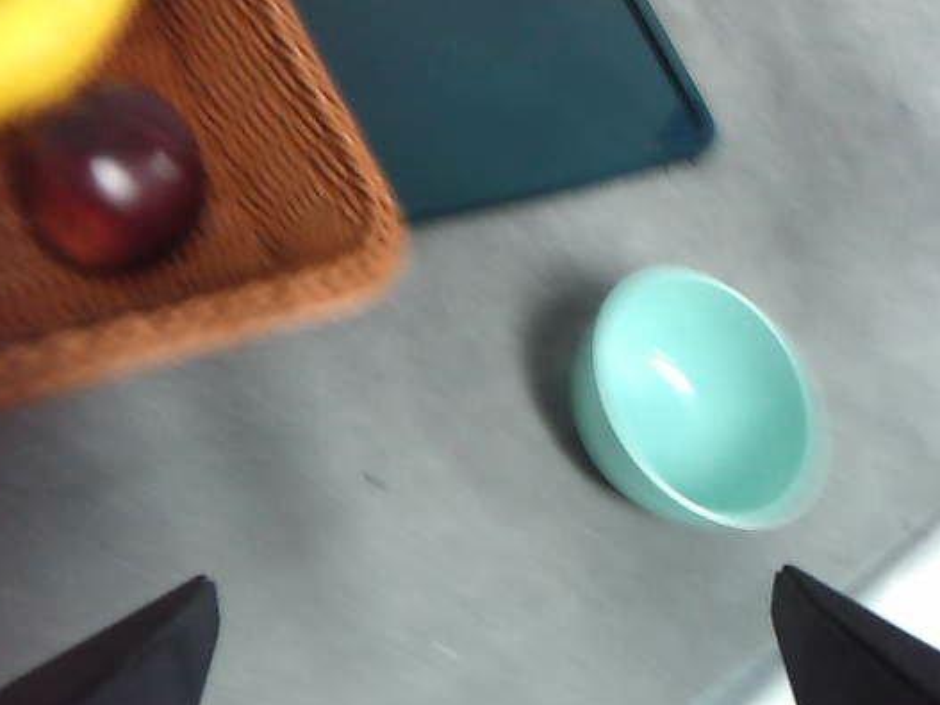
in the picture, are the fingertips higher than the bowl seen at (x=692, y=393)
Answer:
no
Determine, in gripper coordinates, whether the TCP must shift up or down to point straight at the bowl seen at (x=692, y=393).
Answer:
down
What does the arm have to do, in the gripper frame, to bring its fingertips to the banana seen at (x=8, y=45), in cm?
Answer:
left by 17.0 / up by 8.7 / forward by 20.0
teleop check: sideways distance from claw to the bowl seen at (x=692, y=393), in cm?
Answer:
right by 10.1
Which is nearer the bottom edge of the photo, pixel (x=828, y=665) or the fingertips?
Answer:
pixel (x=828, y=665)
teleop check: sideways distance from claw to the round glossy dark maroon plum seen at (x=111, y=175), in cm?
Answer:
left by 12.7
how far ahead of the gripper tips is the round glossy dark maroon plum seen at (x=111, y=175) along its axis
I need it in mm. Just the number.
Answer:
168
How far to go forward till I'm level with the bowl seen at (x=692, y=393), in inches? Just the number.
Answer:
11.6
